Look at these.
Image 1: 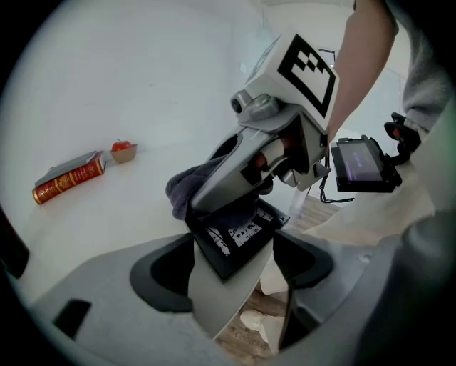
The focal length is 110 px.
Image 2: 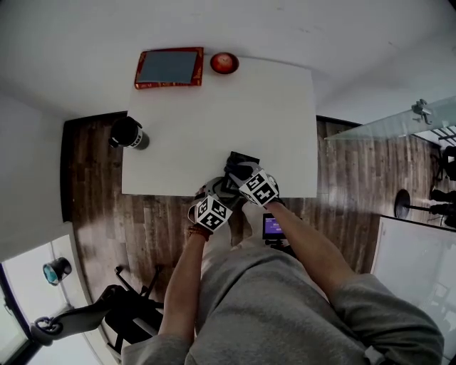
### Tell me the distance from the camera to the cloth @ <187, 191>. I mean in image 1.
It's roughly 11.9 cm from the lens.

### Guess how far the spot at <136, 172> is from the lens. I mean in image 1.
The depth is 24.8 cm.

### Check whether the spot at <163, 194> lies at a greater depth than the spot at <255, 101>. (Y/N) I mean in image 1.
Y

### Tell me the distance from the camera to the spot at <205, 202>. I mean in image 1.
Close to 11.4 cm.

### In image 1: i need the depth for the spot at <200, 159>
35.5 cm from the camera.

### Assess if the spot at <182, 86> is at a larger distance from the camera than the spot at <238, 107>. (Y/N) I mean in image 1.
Y

